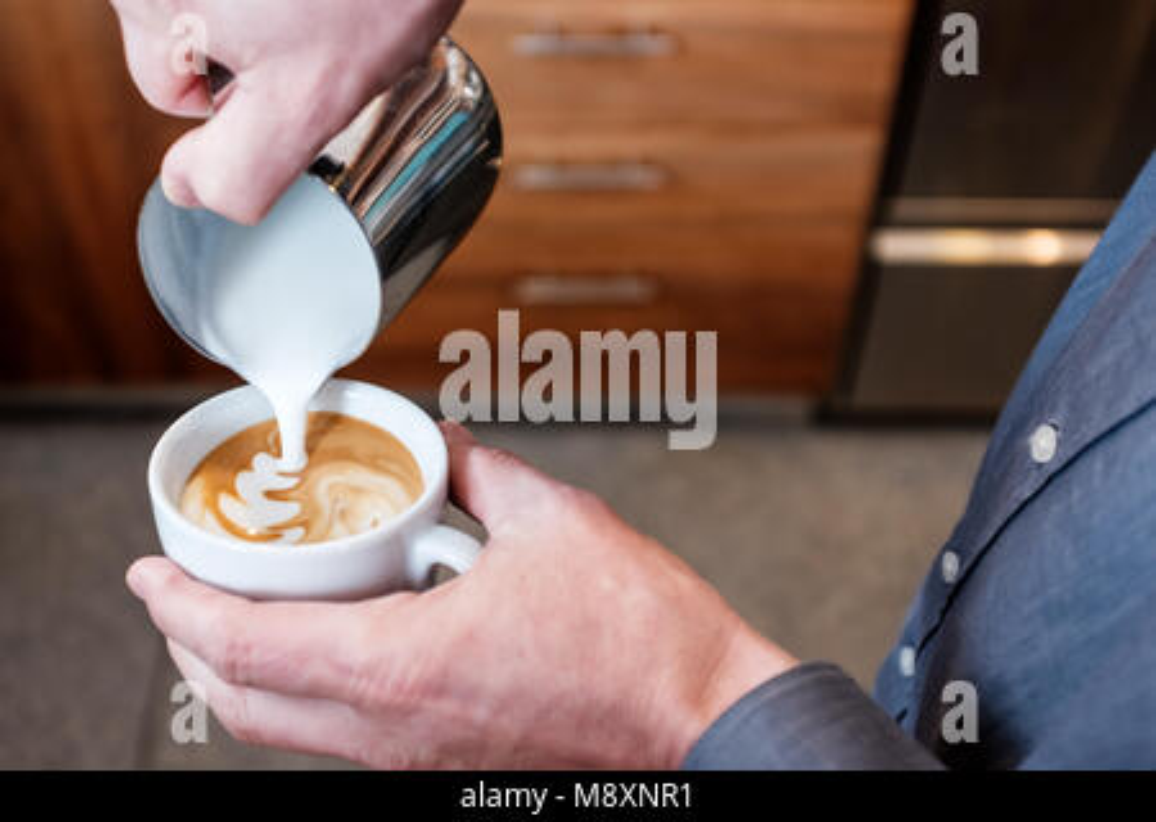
How far is the stainless steel milk pitcher at 376,178 located from the white ceramic cup at 309,561 in millimeters? Roughly is fine.
=> 125
The white ceramic cup is how far from the camera in millimeters? Roughly is fine.
=> 570
distance from the spot at 304,106 to the spot at 240,253 in millimeters? Roughly is fine.
=> 101
Checking: how far is the stainless steel milk pitcher at 376,178 from my camera right now in millimeters? Roughly is fine.
=> 575
How much distance separates the camera from the spot at 188,576 in millimeters? Roughly is fine.
=> 586
In this image, is the spot at 617,676 over 200 mm away from the camera? Return a boolean.
=> true
